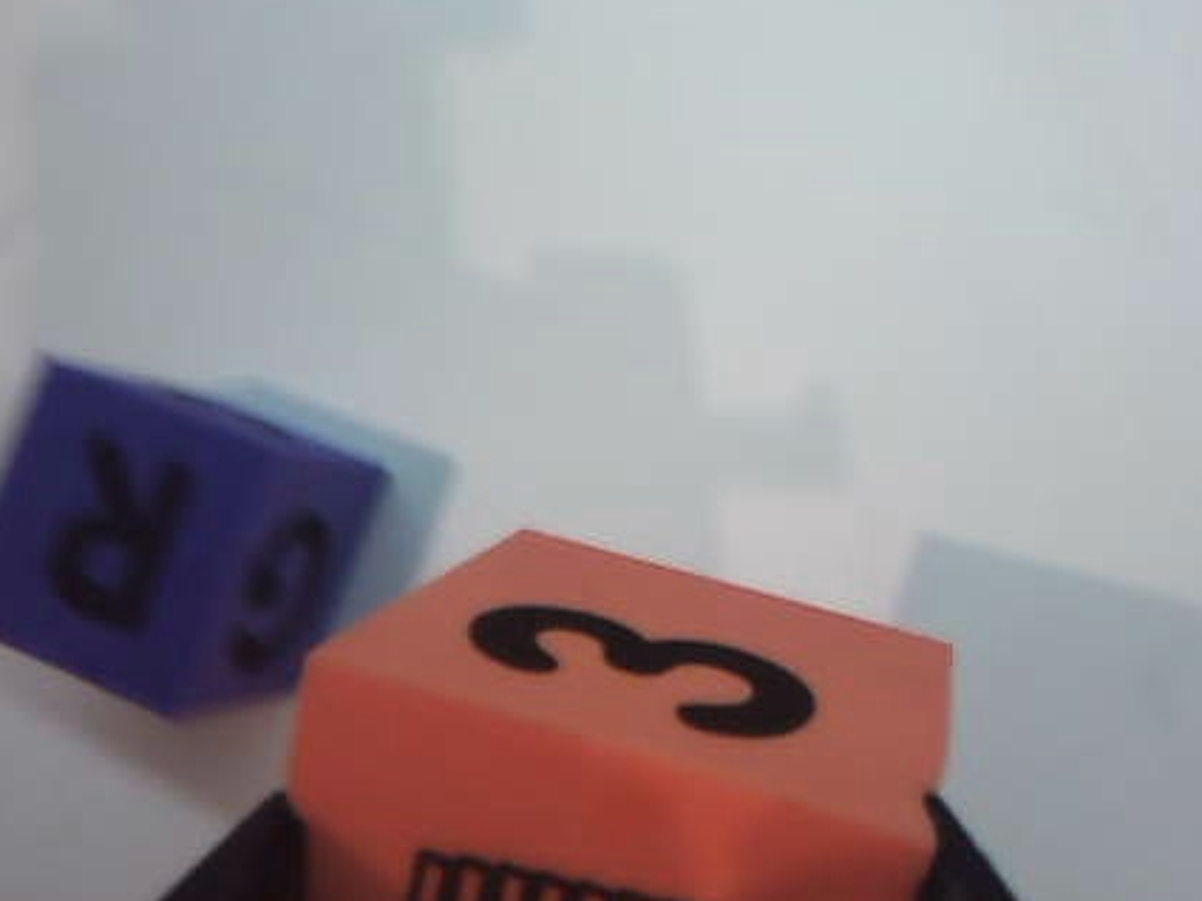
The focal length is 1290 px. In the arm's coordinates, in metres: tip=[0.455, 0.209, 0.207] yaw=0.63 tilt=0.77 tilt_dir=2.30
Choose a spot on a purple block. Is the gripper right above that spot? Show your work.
Purple block: at (177, 534)
Going straight down, the gripper lands at: (613, 846)
Error right in the picture ≈ -0.103 m
Error up in the picture ≈ 0.030 m
Picture right, in the arm's axes = (cos(yaw), sin(yaw)) = (cos(0.63), sin(0.63)) = (0.808, 0.589)
Picture up, in the arm's axes = (-sin(yaw), cos(yaw)) = (-0.589, 0.808)
Move = error right × picture right + error up × picture up = -0.103 × (0.808, 0.589) + 0.030 × (-0.589, 0.808) = (-0.101, -0.036) m
Goal = tip + move = (0.455, 0.209) + (-0.101, -0.036) = (0.354, 0.173) m
Length of the move = √((-0.101)² + (-0.036)²) = 0.107 m
Lined up (within 0.02 m)? 0.107 ≥ 0.02, so no
